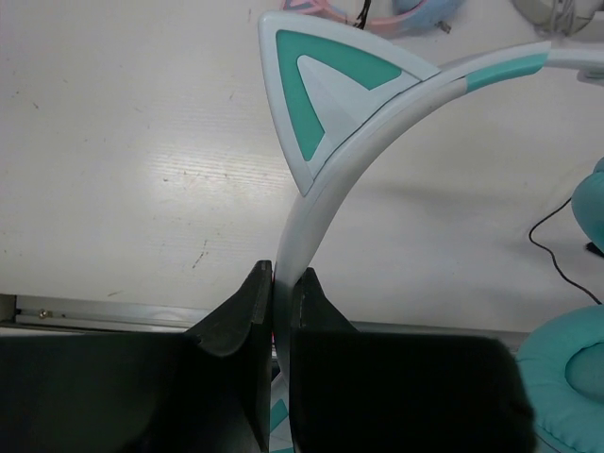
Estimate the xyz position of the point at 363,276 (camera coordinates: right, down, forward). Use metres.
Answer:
(0.079, 0.060, 0.477)

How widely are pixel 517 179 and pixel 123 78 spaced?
0.514m

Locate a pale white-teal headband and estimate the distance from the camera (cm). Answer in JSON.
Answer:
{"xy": [316, 207], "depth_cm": 11.6}

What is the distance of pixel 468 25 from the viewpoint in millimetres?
461

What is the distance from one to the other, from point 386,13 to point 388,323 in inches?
15.28

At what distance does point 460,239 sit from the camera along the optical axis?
477mm

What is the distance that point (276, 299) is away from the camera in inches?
4.69

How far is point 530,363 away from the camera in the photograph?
0.160m

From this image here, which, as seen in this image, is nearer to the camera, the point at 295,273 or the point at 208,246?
the point at 295,273

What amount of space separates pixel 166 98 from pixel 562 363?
46.5cm

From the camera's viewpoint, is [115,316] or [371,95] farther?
[115,316]

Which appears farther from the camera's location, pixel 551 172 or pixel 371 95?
pixel 551 172

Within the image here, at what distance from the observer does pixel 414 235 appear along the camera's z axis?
1.558 ft

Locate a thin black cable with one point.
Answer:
(552,254)

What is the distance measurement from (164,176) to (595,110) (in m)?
0.556

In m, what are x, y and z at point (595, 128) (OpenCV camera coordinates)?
(0.378, -0.130, 0.472)

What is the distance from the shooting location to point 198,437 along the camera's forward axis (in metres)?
0.046

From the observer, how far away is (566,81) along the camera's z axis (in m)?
0.468

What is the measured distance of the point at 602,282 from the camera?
48.5cm

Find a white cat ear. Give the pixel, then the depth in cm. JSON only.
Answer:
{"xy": [325, 85], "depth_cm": 10.8}
